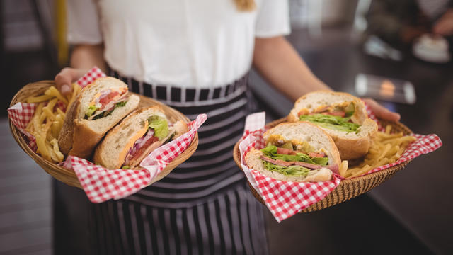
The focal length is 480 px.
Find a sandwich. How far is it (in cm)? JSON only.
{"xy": [296, 154], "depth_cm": 62.9}
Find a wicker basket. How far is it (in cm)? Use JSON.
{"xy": [69, 173], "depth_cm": 58.3}
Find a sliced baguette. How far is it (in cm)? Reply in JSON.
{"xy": [340, 137], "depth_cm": 66.7}
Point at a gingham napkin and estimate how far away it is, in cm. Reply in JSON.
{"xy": [306, 191], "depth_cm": 57.3}
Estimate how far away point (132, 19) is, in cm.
72.1
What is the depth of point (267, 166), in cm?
61.5
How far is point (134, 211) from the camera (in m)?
0.766
